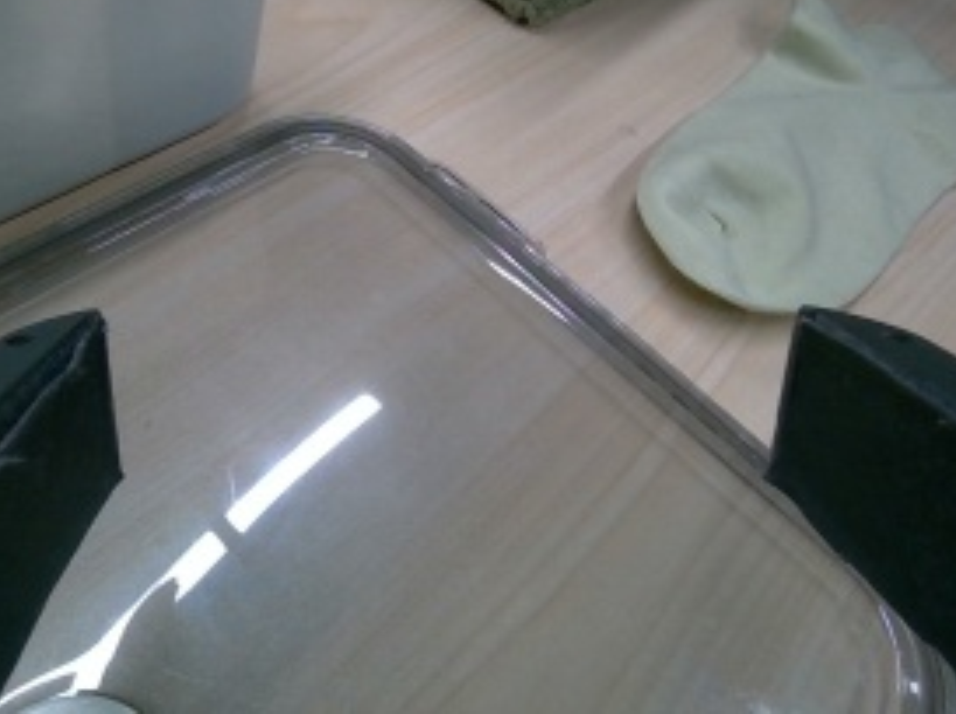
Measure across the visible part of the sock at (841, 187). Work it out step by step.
True size ≈ 7.6 cm
Edge pixels: (732, 86), (901, 243)
Size in the image = √((901 - 732)² + (243 - 86)²) = 231 px
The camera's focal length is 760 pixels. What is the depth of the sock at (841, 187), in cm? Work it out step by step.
Depth = focal length · true size / size in the image = 760 · 7.6 / 231 = 25.0 cm
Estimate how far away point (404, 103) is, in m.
0.232
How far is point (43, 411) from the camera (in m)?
0.075
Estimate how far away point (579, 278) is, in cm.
20.3
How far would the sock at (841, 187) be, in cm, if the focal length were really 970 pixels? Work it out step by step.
Depth = focal length · true size / size in the image = 970 · 7.6 / 231 = 31.9 cm
